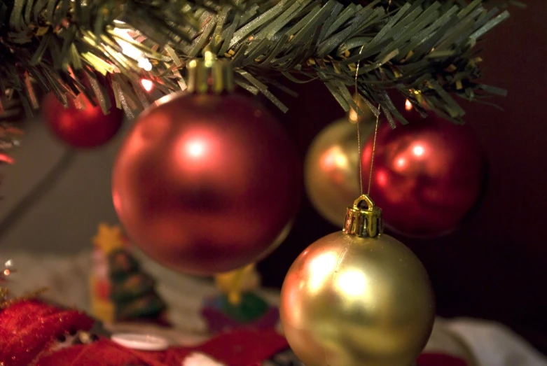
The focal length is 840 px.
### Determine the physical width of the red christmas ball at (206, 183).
roughly 56 mm

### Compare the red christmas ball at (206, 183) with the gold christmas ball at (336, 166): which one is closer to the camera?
The nearer one is the red christmas ball.

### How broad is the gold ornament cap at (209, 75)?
I'd put it at 14 mm.

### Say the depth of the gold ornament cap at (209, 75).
I'd estimate 257 mm.

